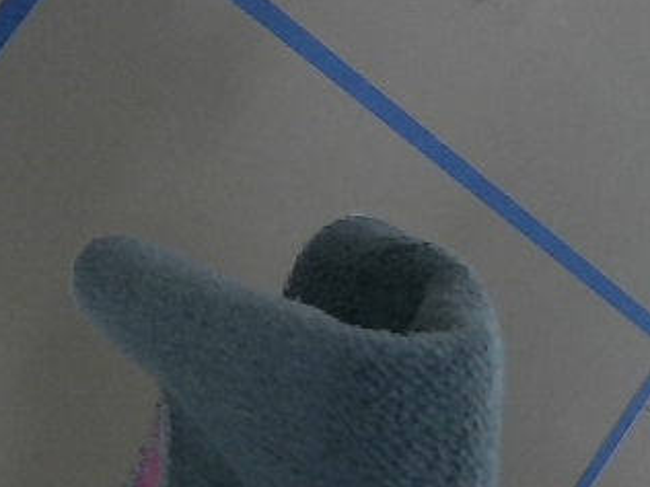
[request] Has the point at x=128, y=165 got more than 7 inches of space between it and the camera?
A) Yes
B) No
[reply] A) Yes
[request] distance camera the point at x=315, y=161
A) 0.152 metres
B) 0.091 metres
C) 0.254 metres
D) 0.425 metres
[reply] D) 0.425 metres
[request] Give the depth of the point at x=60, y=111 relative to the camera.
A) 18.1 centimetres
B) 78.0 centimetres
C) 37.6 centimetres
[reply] C) 37.6 centimetres
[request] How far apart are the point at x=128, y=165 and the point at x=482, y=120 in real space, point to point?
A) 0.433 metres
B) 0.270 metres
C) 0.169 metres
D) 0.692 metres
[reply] C) 0.169 metres
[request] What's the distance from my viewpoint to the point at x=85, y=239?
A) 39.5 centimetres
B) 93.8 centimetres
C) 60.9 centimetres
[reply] A) 39.5 centimetres
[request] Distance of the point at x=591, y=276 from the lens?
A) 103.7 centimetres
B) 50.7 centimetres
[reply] B) 50.7 centimetres
